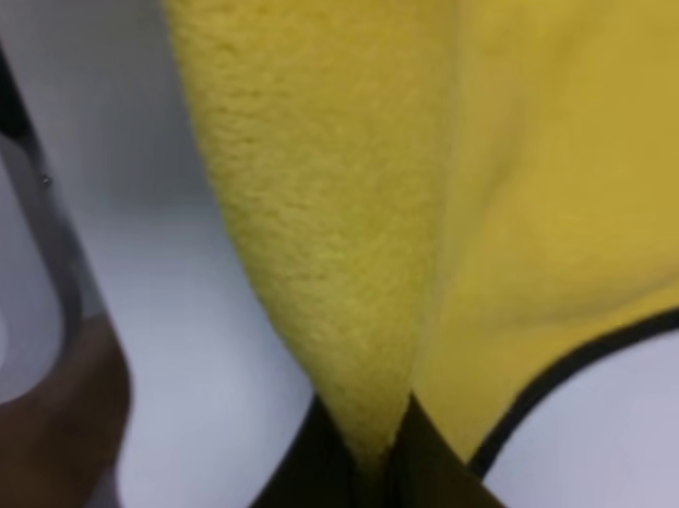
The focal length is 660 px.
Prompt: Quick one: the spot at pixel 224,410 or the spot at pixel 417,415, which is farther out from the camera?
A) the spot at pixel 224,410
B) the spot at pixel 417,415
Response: A) the spot at pixel 224,410

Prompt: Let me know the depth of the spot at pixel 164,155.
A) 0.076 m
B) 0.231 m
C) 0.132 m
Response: B) 0.231 m

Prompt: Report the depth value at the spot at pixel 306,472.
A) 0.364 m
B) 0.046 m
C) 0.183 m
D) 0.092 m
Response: D) 0.092 m

